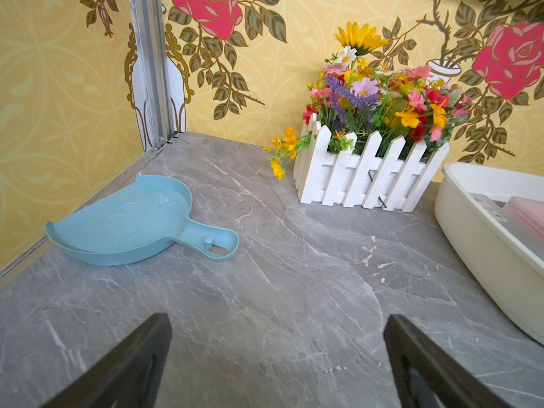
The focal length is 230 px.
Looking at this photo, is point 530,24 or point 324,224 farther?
point 530,24

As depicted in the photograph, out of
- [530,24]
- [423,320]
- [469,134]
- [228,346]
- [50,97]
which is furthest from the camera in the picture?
[469,134]

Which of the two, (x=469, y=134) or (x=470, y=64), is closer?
(x=470, y=64)

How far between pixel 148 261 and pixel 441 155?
40.6cm

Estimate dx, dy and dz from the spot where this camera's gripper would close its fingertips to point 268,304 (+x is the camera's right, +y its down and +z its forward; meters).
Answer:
(-0.005, 0.045, 0.133)

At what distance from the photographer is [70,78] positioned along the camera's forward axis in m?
0.296

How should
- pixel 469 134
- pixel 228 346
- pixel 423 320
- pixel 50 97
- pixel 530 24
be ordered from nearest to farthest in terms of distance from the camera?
1. pixel 228 346
2. pixel 423 320
3. pixel 50 97
4. pixel 530 24
5. pixel 469 134

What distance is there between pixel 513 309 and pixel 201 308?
0.320 m

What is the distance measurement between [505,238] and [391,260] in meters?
0.112

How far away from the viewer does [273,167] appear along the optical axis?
33.6 cm

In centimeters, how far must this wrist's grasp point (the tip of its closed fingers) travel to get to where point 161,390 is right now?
13.2

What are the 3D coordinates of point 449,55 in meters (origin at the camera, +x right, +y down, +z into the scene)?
(0.324, -0.254, 0.406)

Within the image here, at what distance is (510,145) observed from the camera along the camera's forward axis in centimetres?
47.8

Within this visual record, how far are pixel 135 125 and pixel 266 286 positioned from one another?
40.3 centimetres

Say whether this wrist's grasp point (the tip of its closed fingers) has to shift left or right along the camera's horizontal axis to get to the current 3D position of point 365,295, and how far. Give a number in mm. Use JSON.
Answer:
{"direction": "right", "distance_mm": 103}

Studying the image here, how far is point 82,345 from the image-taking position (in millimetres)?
181

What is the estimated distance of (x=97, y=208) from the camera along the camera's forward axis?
0.283m

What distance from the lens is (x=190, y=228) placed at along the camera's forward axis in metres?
0.254

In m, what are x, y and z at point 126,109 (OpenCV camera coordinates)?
(-0.264, -0.162, 0.413)

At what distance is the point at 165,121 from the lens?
0.502 m

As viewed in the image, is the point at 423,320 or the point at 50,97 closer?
the point at 423,320

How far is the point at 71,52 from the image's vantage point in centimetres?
29.1

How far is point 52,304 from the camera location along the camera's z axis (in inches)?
7.86

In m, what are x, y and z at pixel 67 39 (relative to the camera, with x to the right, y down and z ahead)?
(-0.257, -0.194, 0.282)

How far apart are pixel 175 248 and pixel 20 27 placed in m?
0.267

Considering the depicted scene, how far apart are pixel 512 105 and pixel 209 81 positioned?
0.605m

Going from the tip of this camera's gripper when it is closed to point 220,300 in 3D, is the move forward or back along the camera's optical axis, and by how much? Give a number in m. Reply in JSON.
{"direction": "forward", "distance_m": 0.128}
